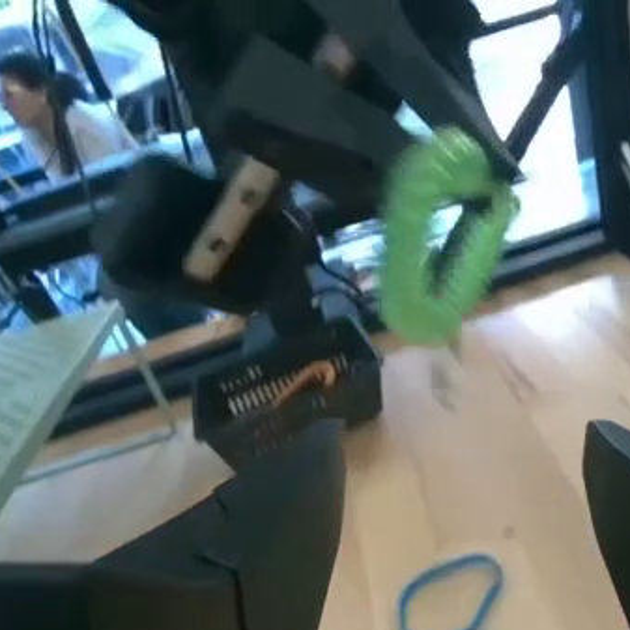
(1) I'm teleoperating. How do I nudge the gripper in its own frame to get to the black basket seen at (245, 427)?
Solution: 135 millimeters left; 163 millimeters down; 315 millimeters forward
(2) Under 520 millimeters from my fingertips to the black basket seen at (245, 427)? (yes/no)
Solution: yes
